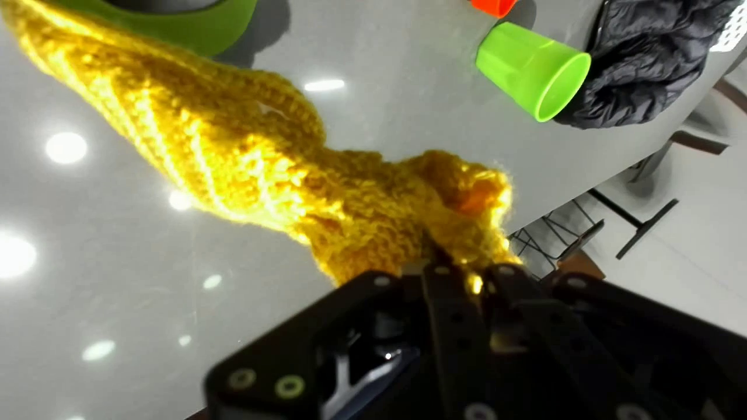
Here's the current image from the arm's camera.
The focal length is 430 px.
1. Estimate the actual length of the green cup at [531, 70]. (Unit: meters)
0.127 m.
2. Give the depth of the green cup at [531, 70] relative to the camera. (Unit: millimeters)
474 mm.
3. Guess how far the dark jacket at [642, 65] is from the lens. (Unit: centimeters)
72.7 cm.
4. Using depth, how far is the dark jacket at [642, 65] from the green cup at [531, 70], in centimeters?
39.0 cm.
